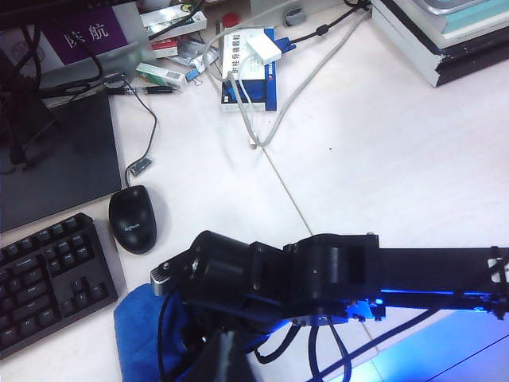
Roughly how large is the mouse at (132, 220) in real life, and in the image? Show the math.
Physical size ~ 10.6 cm
Endpoints: (124, 188), (141, 254)
Size in the image = sqrt((141 - 124)**2 + (254 - 188)**2) = 68 px
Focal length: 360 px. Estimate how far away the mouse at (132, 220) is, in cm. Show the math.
Distance from the camera = focal length * physical size / size in the image = 360 * 10.6 / 68 = 56.1 cm
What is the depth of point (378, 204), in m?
0.543
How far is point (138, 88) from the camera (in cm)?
67.9
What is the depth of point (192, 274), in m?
0.293
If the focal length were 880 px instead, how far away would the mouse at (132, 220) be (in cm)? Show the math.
Distance from the camera = focal length * physical size / size in the image = 880 * 10.6 / 68 = 137.2 cm
